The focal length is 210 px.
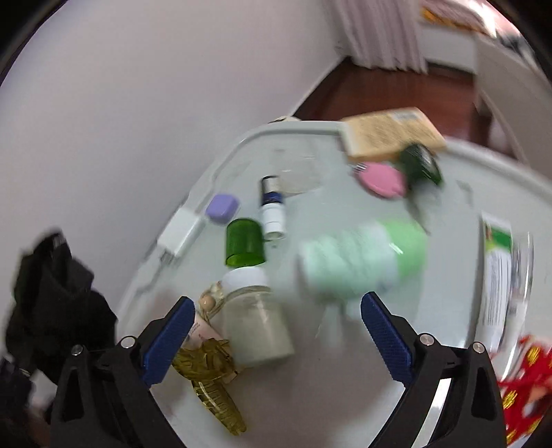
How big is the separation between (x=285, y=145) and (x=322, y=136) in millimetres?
49

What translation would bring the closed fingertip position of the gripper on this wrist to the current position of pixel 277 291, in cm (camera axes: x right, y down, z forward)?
(-0.1, 0.5, 3.8)

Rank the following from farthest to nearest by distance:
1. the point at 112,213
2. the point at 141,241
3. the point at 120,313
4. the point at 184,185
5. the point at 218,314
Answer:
the point at 184,185, the point at 141,241, the point at 112,213, the point at 120,313, the point at 218,314

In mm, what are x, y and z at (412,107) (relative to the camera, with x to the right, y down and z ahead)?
(692, -684, 772)

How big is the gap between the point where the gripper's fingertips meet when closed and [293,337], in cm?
3.9

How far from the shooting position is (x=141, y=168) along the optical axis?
1.309 ft

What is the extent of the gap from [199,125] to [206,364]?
22.47 inches

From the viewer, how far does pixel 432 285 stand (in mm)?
121

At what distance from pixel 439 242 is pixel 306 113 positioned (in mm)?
991

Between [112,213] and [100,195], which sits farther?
[112,213]

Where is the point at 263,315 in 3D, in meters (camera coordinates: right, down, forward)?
(-0.009, 0.048, 0.128)

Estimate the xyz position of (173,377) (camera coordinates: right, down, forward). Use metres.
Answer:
(-0.099, 0.130, 0.151)

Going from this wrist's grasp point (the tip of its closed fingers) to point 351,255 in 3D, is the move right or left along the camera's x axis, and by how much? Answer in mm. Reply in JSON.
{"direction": "right", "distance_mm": 42}

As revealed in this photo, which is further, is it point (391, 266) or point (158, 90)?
point (158, 90)

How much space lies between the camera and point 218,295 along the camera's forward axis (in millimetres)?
171

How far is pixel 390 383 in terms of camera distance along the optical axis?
0.101 metres

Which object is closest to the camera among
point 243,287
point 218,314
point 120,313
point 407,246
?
point 407,246

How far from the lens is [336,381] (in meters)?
0.115

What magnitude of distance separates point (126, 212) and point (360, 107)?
1123 millimetres

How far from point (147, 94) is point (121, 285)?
1.532ft

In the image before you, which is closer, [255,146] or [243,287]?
[243,287]

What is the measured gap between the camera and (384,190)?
6.36 inches

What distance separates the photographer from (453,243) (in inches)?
4.97

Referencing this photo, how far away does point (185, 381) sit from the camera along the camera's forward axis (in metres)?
0.146

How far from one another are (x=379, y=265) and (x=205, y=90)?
24.35 inches

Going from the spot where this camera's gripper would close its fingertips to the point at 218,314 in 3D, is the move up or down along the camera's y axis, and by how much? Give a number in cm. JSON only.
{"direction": "down", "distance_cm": 2.7}

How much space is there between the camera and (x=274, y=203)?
0.623ft
